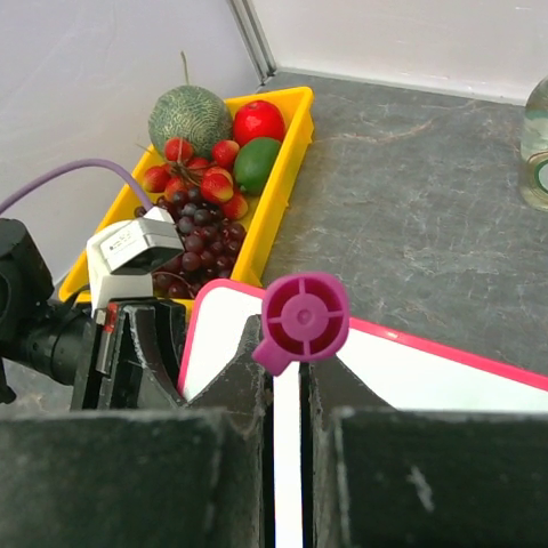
Which side of the image centre has room free of the whiteboard @ x=422, y=376, left or right?

left

Which way must the camera pan, right or left, for the whiteboard @ x=422, y=376 to arrive at the middle of the frame?

right

